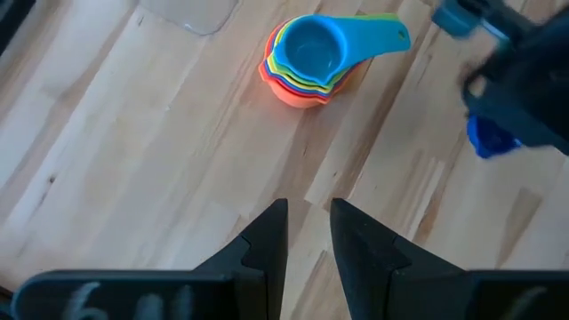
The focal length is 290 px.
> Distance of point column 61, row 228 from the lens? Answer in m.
0.301 m.
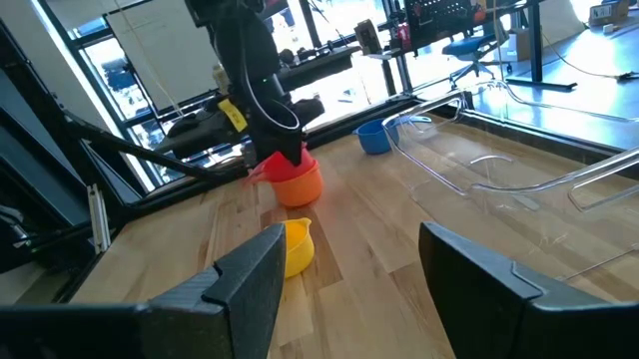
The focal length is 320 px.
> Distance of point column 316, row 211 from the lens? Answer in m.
0.498 m.
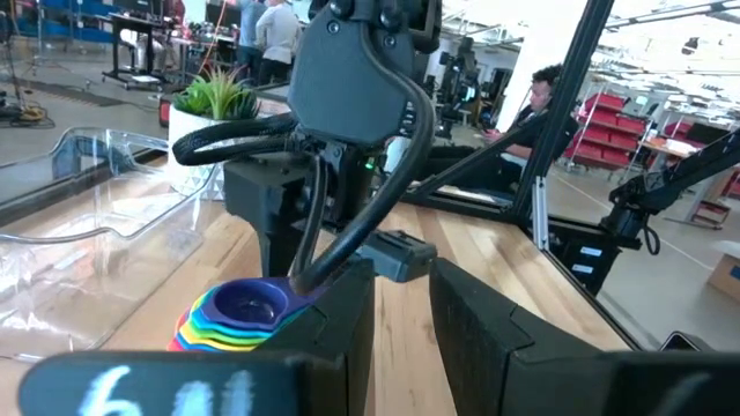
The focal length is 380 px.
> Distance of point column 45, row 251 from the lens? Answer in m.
0.378 m.
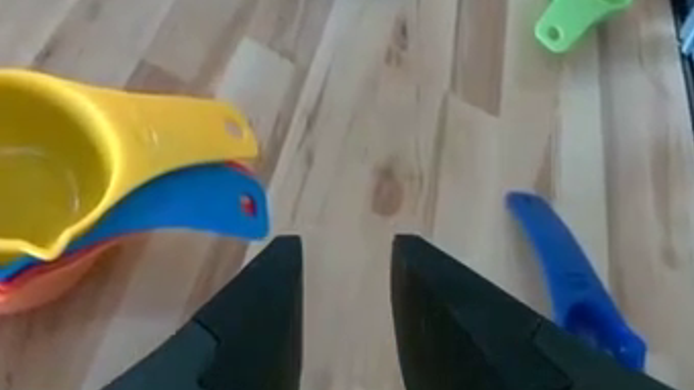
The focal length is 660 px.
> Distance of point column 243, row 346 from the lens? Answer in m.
0.069 m.
